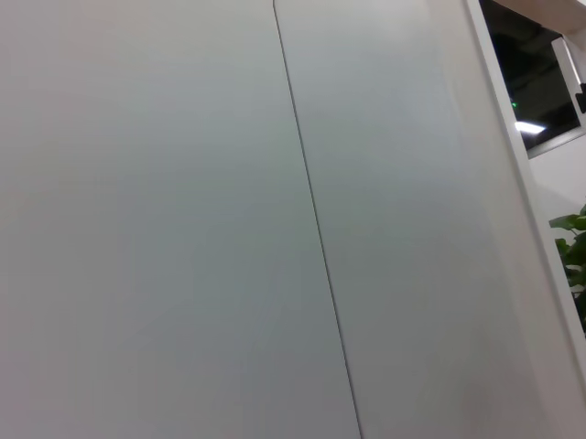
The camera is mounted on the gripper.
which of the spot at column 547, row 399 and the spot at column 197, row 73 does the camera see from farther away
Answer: The spot at column 547, row 399 is further away.
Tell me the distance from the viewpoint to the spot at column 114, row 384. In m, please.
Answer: The depth is 0.543 meters.
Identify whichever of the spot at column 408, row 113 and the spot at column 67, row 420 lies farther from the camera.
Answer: The spot at column 408, row 113.
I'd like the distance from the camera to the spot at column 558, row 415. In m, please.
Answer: Roughly 1.097 meters from the viewpoint.
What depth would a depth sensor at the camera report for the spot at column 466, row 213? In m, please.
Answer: Maybe 1.094 meters.
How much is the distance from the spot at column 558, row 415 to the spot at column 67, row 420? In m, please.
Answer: The distance is about 0.952 meters.
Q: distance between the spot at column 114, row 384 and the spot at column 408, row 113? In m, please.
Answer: Best guess: 0.742 meters.
